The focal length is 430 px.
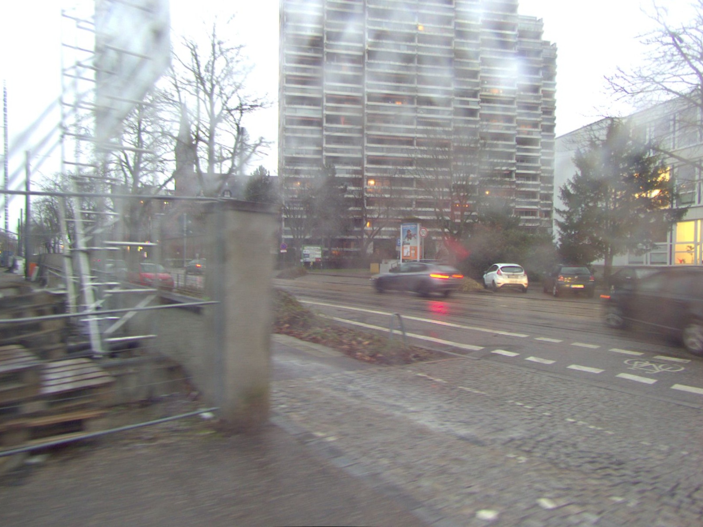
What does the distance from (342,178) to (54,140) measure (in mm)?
56221

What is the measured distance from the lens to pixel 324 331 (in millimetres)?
9485

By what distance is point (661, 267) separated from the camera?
94.1 feet

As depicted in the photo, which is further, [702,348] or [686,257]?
[686,257]

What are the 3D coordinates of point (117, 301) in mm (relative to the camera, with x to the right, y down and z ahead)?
(-4227, 657, 7597)

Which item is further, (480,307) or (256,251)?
(256,251)

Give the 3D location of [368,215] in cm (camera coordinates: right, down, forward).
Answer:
(194, -529, 4992)

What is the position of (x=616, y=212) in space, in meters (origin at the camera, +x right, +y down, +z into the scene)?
(13.56, -2.50, 22.99)

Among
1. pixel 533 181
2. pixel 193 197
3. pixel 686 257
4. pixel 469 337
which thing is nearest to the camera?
pixel 469 337

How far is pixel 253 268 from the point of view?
4957 cm

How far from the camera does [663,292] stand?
877 cm

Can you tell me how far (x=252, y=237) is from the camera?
2302 inches

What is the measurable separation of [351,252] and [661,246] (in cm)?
3580

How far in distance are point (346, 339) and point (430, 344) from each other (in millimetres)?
1744

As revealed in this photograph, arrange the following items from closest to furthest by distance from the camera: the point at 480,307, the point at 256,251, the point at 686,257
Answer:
the point at 480,307 < the point at 686,257 < the point at 256,251

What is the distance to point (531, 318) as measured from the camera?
12.2 m

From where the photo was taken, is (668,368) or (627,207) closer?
(668,368)

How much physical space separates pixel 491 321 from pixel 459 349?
3.09 metres

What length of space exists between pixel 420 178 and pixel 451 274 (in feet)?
37.1

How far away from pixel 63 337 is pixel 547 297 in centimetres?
1910

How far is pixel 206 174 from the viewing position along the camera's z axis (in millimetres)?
15299

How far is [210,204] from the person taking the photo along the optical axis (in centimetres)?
1537

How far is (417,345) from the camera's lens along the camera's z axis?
8.65 m
